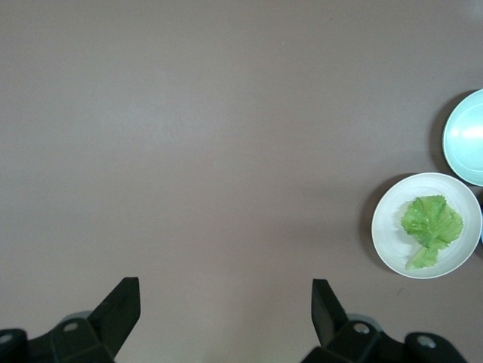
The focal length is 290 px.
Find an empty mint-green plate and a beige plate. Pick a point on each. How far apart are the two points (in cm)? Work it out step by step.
Empty mint-green plate: at (468, 135), depth ~ 59.2 cm
Beige plate: at (391, 227), depth ~ 62.4 cm
Gap across the image ~ 23.8 cm
Depth gap = 62.4 - 59.2 = 3.2 cm
Distance = sqrt(gap across the image**2 + depth gap**2) = sqrt(23.8**2 + 3.2**2) = 24.0 cm
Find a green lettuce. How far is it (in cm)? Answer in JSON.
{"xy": [432, 224], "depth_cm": 60.6}
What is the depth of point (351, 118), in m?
0.608
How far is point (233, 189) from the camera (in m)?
0.632
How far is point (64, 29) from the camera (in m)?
0.604
